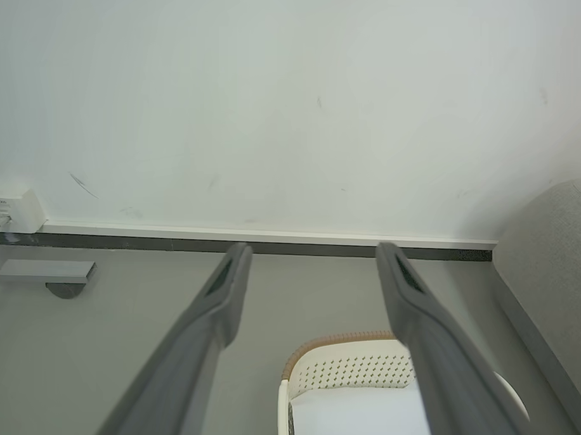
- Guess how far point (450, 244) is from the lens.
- around 77.1 cm
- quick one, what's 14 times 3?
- 14 times 3 is 42.
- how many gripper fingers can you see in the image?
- There are two gripper fingers in view.
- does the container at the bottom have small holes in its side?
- Yes, it does.
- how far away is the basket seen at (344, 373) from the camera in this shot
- around 46.8 cm
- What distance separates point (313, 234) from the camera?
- around 74.6 cm
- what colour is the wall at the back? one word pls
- White
